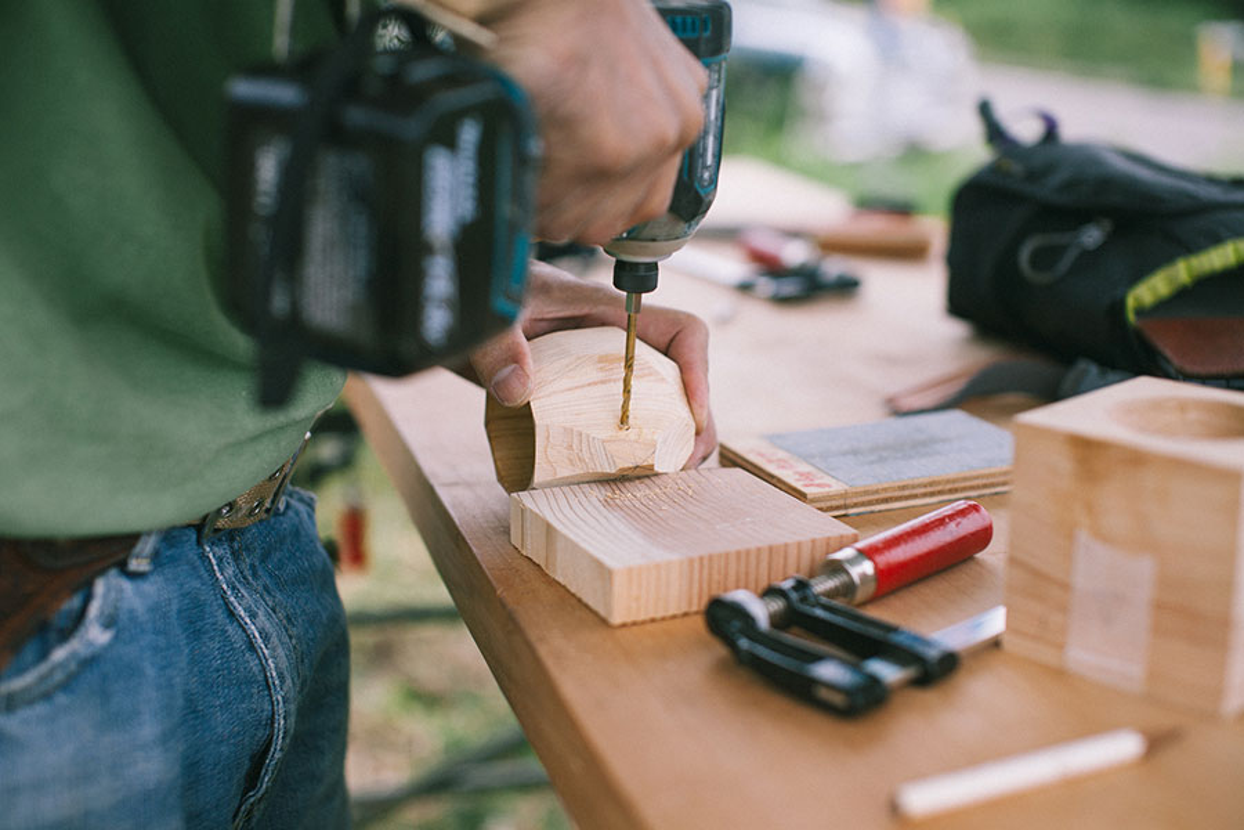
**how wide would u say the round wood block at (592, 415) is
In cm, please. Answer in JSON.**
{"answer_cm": 8.2}

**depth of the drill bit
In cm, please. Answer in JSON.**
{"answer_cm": 69.5}

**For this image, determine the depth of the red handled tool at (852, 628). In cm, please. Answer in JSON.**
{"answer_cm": 56.8}

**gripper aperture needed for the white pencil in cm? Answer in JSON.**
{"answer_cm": 1.1}

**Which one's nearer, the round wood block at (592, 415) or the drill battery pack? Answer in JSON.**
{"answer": "drill battery pack"}

